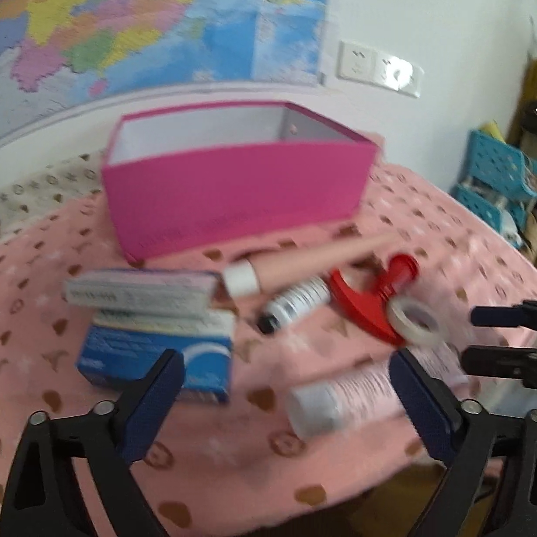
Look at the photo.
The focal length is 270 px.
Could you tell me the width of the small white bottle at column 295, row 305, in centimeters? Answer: Approximately 2.3 centimeters.
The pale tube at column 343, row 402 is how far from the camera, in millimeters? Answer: Roughly 126 millimeters.
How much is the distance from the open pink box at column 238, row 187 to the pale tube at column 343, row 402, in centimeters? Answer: That's roughly 19.1 centimeters.
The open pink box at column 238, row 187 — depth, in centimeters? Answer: Maybe 23.0 centimeters.
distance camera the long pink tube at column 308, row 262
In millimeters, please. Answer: Looks like 205 millimeters.
